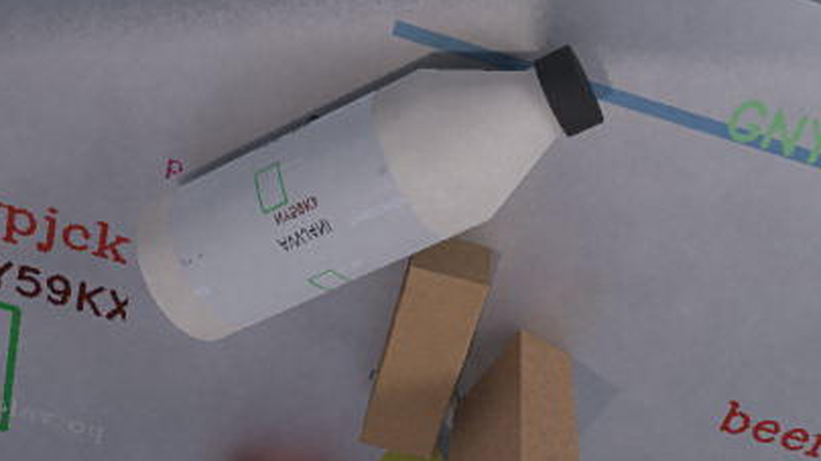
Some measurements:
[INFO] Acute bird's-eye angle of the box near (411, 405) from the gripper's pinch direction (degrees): 75
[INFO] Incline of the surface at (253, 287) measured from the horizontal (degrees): 13
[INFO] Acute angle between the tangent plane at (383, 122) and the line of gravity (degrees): 35
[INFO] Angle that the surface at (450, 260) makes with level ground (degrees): 90
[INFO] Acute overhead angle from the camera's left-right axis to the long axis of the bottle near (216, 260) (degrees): 30
